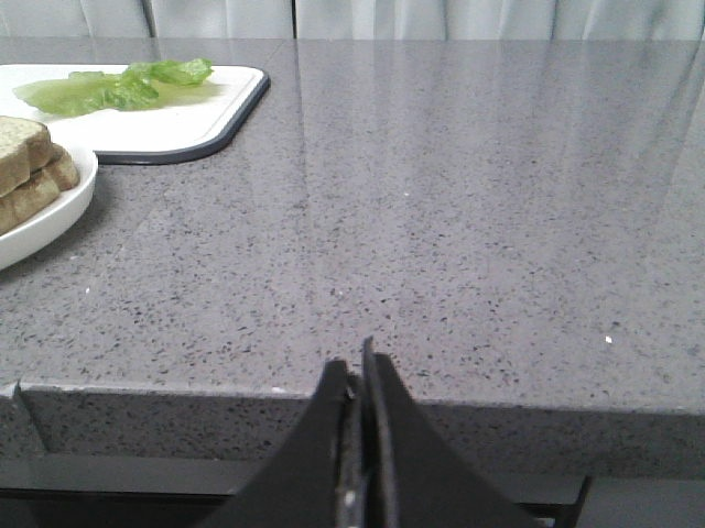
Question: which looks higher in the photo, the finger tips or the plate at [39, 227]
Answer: the plate at [39, 227]

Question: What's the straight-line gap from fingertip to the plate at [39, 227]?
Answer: 0.212 meters

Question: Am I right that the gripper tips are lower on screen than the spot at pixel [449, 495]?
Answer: no

